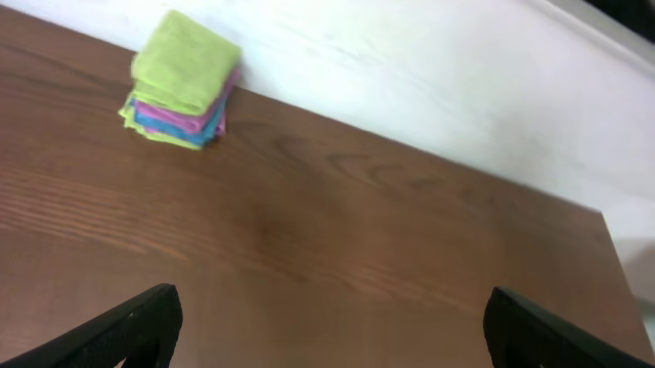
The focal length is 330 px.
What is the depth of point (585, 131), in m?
0.730
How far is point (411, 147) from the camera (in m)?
0.786
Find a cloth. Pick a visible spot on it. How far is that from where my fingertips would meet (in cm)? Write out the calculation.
Where the fingertips would meet: at (326, 302), depth ≈ 9.5 cm
Cloth: at (182, 65), depth ≈ 46.3 cm
Forward = object depth - fingertip depth = 46.3 - 9.5 = 36.8 cm
Right of the fingertips ≈ -20.5 cm
Down from the fingertips ≈ -20.0 cm
Distance = √(forward² + right² + down²) = √(36.8² + (-20.5)² + (-20.0)²) = 46.6 cm
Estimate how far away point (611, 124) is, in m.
0.709
